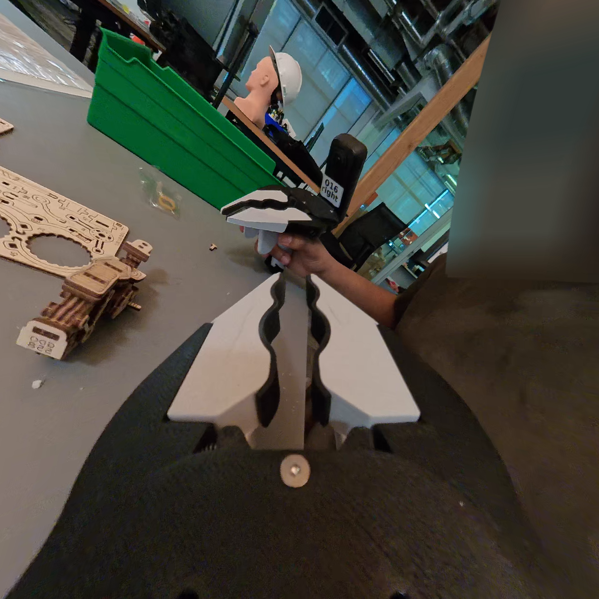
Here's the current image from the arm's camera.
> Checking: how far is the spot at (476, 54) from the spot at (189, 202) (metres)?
3.025m
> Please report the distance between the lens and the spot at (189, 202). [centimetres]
36.9cm
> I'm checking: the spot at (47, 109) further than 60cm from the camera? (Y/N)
N
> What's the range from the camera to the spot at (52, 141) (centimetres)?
25.2cm
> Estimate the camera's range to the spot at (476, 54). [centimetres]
208.2cm
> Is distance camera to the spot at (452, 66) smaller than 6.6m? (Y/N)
Y
